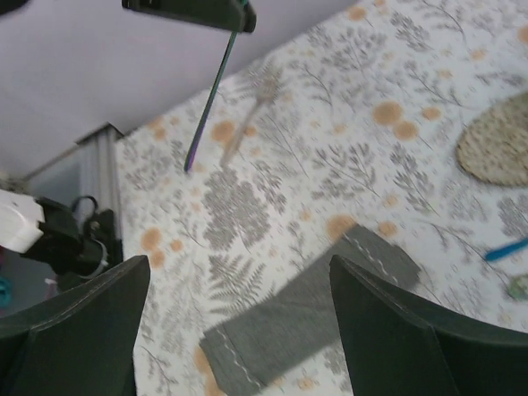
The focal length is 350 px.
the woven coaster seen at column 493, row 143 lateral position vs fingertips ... 0.295 metres right
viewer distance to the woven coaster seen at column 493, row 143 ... 0.407 metres
